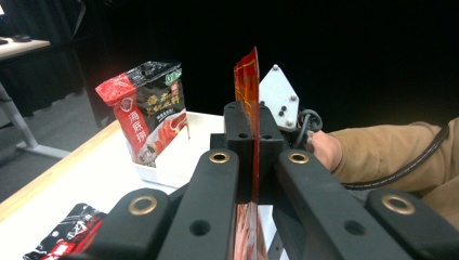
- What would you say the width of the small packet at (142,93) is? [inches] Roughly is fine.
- Approx. 5 inches.
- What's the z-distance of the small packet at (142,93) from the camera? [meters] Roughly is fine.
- Approx. 0.39 meters.
